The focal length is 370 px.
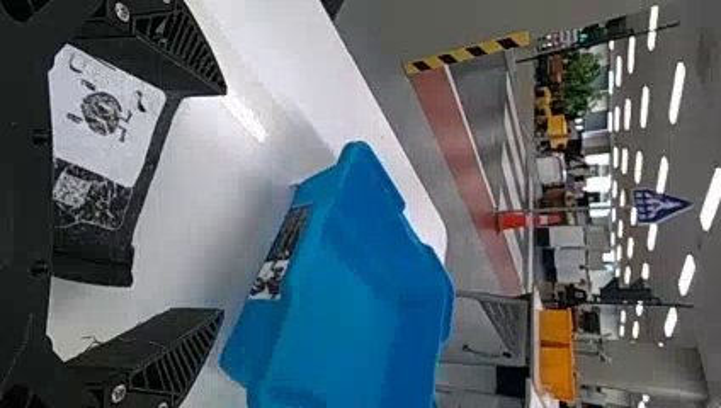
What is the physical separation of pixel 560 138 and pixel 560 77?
1.496 m

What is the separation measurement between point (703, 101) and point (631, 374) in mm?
4238

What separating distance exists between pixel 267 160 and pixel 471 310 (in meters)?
4.056

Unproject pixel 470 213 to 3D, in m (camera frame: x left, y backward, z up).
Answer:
(-1.180, -3.976, -0.116)

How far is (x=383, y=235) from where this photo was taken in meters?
0.441

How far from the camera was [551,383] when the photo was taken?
1938 mm

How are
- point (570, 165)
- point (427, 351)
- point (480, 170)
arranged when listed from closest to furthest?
point (427, 351), point (480, 170), point (570, 165)

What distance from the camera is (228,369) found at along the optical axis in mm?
267

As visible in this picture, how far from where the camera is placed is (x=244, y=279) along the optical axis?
0.305 metres

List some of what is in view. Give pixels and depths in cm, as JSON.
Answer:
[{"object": "packet", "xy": [107, 140], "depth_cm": 19.9}]

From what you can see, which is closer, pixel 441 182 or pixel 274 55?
pixel 274 55

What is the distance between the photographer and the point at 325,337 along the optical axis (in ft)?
1.297

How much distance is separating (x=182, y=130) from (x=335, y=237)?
20.2 centimetres

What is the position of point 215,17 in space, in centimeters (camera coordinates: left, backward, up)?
(11.9, -29.8, 15.1)

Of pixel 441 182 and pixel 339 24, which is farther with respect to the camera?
pixel 441 182

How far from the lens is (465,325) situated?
3.800m

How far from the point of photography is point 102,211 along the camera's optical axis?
0.644 ft

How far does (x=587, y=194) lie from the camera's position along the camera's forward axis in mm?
8192
